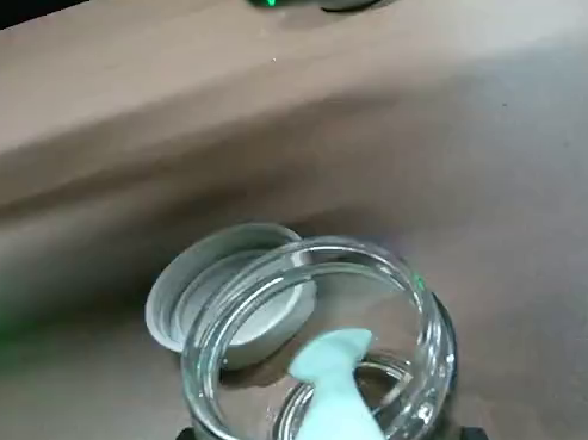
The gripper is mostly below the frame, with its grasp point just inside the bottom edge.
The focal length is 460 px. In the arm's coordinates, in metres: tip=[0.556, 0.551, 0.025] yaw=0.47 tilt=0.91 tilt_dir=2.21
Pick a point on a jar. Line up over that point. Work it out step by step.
Jar: pixel (248, 410)
Where the gripper would land: (337, 436)
Error right in the picture ~ -0.047 m
Error up in the picture ~ 0.027 m
Picture right, in the arm's axes = (cos(yaw), sin(yaw)) = (cos(0.47), sin(0.47)) = (0.892, 0.453)
Picture up, in the arm's axes = (-sin(yaw), cos(yaw)) = (-0.453, 0.892)
Move = error right * picture right + error up * picture up = -0.047 * (0.892, 0.453) + 0.027 * (-0.453, 0.892) = (-0.054, 0.003) m
New position = tip + move = (0.556, 0.551) + (-0.054, 0.003) = (0.502, 0.554) m
Length of the move = sqrt((-0.054)**2 + 0.003**2) = 0.054 m
Lined up before moving (within 0.02 m)? 0.054 >= 0.02, so no
